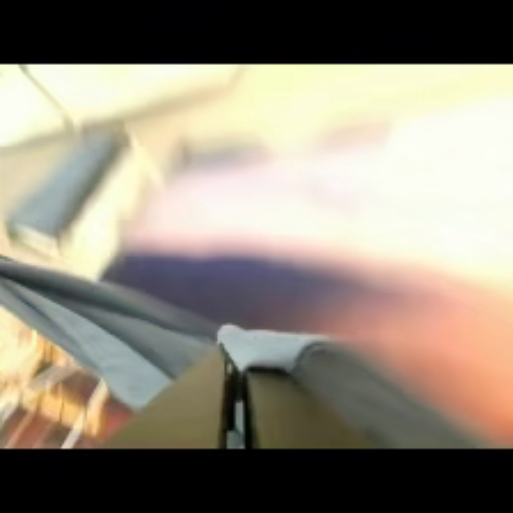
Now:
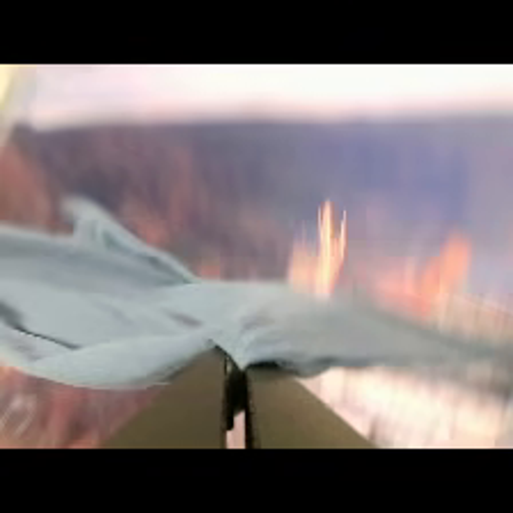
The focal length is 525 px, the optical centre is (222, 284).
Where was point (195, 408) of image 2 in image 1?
on the gripper
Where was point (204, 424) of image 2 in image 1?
on the gripper
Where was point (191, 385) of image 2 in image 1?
on the gripper
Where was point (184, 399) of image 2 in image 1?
on the gripper
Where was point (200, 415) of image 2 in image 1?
on the gripper
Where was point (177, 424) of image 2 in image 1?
on the gripper
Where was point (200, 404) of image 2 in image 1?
on the gripper
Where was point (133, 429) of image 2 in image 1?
on the gripper
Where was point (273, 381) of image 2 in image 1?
on the gripper
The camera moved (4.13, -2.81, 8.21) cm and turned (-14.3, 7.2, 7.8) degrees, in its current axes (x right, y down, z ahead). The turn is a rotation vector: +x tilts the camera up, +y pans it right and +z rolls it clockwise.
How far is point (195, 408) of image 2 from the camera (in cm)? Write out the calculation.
Match in image 1: it moves with the camera, so can't triangulate
Estimated depth ≈ 11.6 cm
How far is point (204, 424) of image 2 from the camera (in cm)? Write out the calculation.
Match in image 1: it moves with the camera, so can't triangulate
Estimated depth ≈ 11.2 cm
